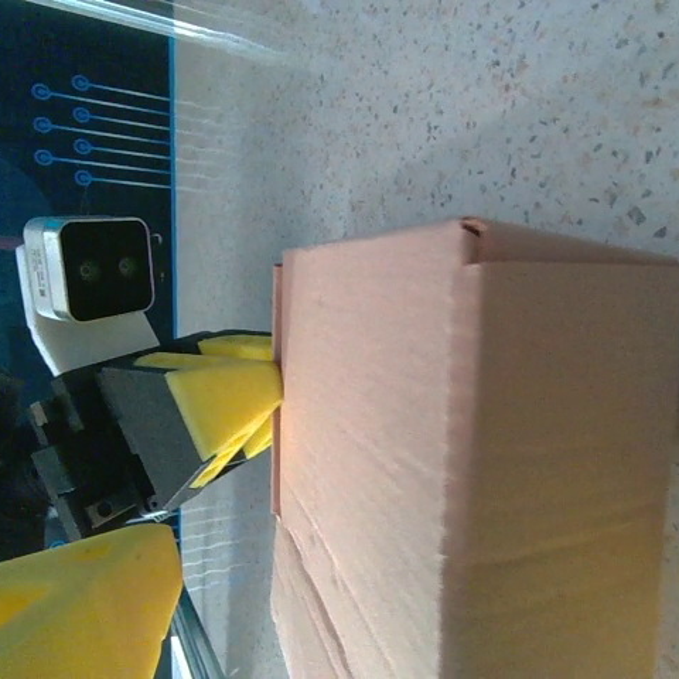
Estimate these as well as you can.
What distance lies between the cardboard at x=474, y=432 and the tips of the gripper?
3 cm
